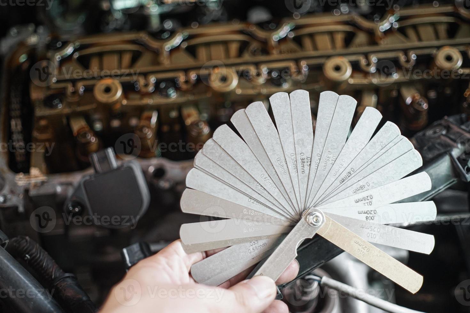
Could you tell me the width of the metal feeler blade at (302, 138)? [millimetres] About 13 mm across.
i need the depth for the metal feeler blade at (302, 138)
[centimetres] I'd say 44.4 cm.
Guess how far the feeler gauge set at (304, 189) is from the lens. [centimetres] I'd estimate 44.0 cm.
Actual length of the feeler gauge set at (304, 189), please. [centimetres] It's 16.4 cm long.
